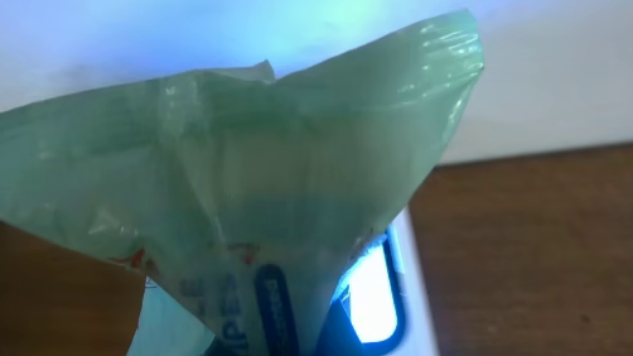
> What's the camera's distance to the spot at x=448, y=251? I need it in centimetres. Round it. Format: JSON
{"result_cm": 25}
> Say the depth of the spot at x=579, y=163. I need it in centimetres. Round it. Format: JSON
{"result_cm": 25}
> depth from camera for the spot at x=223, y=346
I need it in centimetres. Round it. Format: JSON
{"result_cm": 7}
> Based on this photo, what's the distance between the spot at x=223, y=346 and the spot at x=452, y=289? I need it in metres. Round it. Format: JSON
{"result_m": 0.20}
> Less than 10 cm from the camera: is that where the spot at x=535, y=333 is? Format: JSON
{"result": false}
